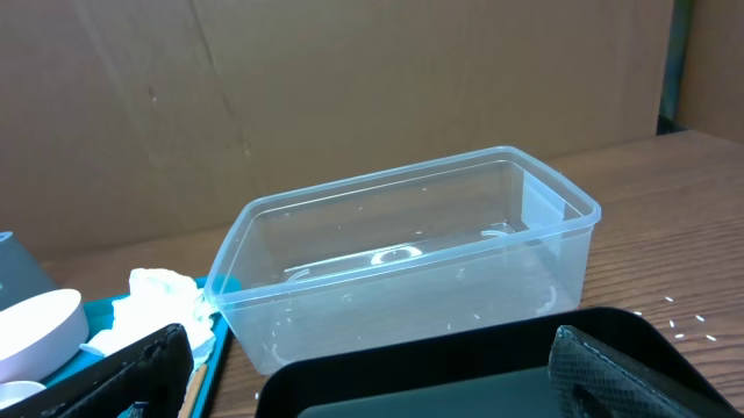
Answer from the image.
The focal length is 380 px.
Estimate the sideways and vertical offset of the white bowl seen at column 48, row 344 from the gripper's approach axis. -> 0.308m to the left; 0.196m down.
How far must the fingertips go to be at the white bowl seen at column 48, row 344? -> Around 0.415m.
